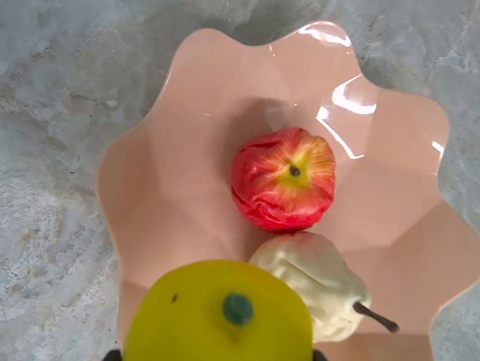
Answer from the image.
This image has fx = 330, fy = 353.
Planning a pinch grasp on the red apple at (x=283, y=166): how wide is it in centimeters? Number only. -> 6.5
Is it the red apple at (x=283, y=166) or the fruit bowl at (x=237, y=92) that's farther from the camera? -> fruit bowl
